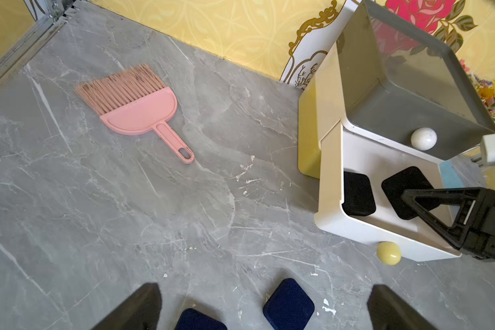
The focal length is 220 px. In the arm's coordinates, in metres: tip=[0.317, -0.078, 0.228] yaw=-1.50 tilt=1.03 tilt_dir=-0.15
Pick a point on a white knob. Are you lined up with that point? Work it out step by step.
White knob: pixel (424, 136)
Spot straight below the gripper: (198, 303)
Gap right in the image ≈ 0.251 m
Gap up in the image ≈ 0.181 m
Image right, in the arm's axes = (cos(yaw), sin(yaw)) = (cos(-1.50), sin(-1.50)) = (0.071, -0.997)
Image up, in the arm's axes = (-sin(yaw), cos(yaw)) = (0.997, 0.071)
Move = gap right * image right + gap up * image up = 0.251 * (0.071, -0.997) + 0.181 * (0.997, 0.071) = (0.198, -0.237) m
Target = tip + move = (0.317, -0.078) + (0.198, -0.237) = (0.515, -0.315) m
Distance to move = sqrt(0.198^2 + (-0.237)^2) = 0.309 m
Lined up (within 0.02 m)? 0.309 >= 0.02, so no
